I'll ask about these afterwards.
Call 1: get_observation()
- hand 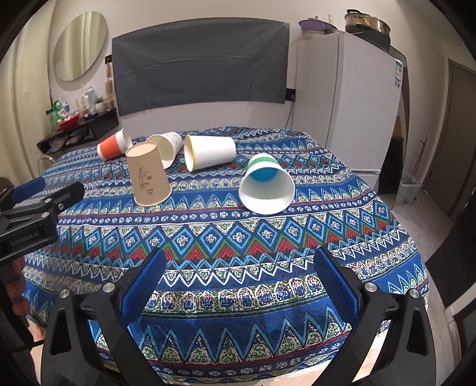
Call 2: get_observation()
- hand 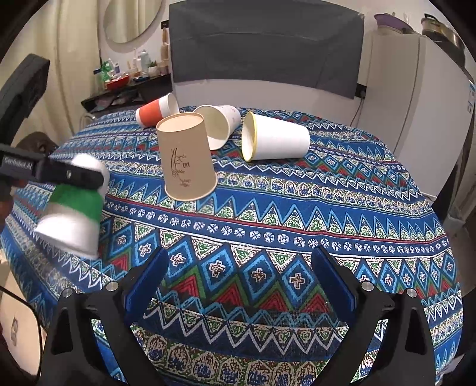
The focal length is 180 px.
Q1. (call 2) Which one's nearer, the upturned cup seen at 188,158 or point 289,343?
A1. Point 289,343

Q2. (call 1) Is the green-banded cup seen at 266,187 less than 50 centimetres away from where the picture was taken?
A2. Yes

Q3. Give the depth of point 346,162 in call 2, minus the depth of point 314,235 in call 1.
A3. 5.7 centimetres

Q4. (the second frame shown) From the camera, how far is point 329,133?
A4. Approximately 36.6 centimetres

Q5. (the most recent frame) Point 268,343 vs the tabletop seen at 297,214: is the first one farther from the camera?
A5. No

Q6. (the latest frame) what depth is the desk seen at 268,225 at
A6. Approximately 18.6 centimetres

